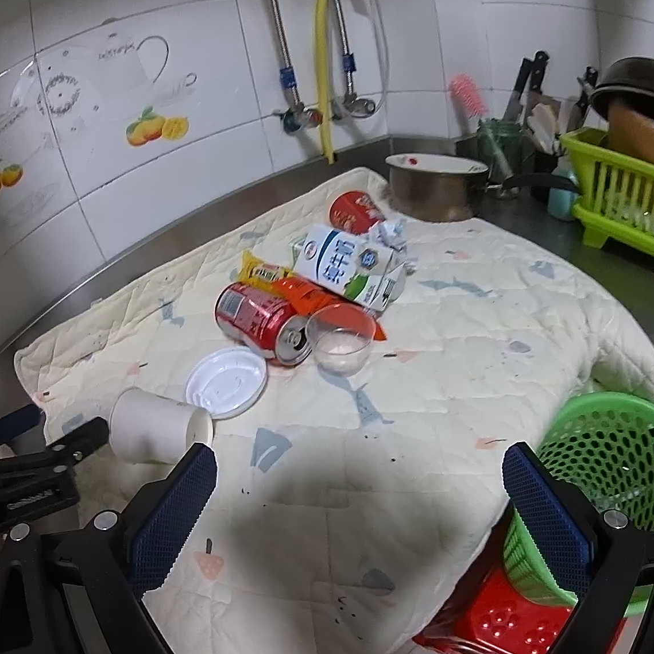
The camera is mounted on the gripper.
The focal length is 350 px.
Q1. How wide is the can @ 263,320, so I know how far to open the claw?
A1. ~0.059 m

